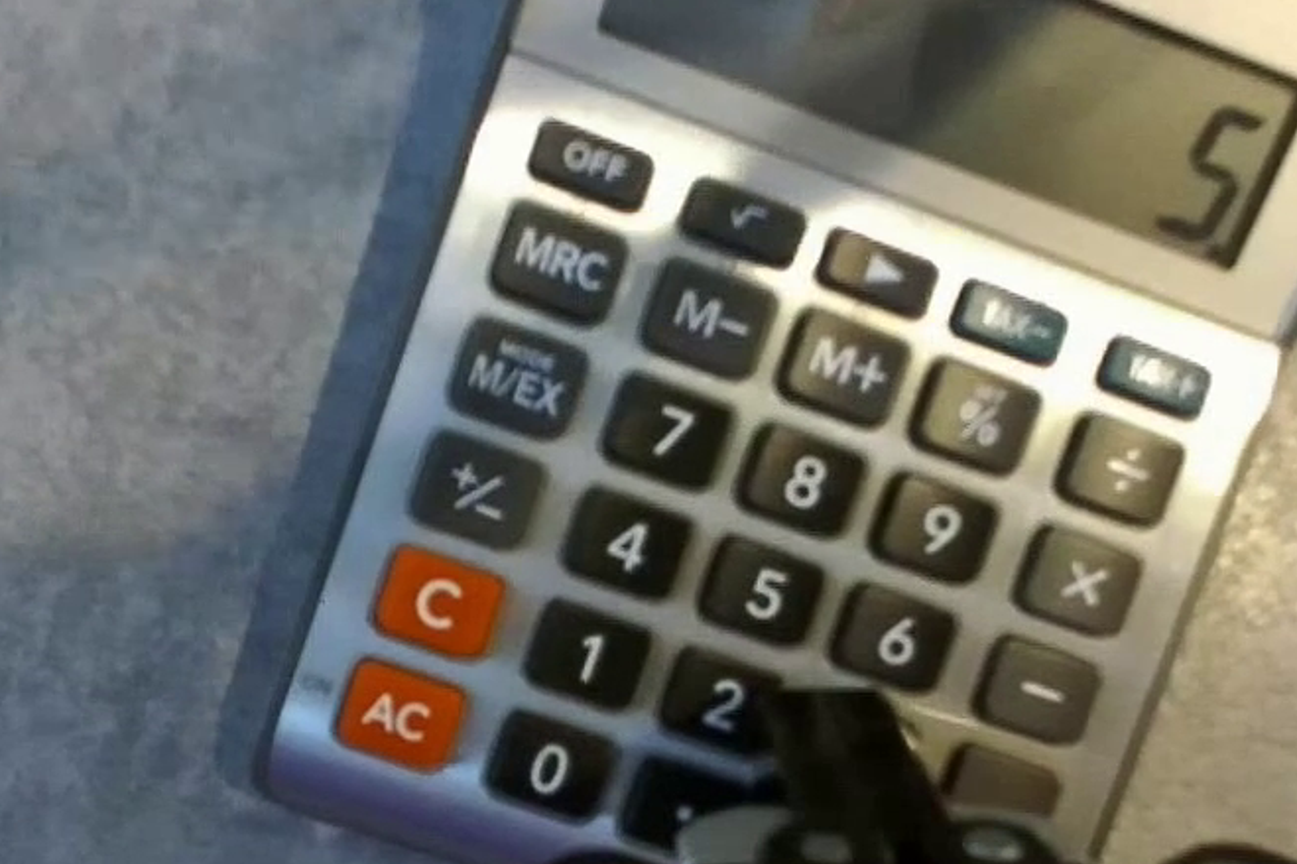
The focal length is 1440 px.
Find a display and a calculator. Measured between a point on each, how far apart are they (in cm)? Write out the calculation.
Display: pixel (845, 14), depth ≈ 16.9 cm
Calculator: pixel (908, 191), depth ≈ 17.3 cm
Difference in the image plane ≈ 2.1 cm
Depth difference = 17.3 - 16.9 = 0.4 cm
Straight-line distance = √(difference in the image plane² + depth difference²) = √(2.1² + 0.4²) = 2.1 cm
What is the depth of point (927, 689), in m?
0.176
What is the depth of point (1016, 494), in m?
0.176
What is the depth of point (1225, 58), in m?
0.171
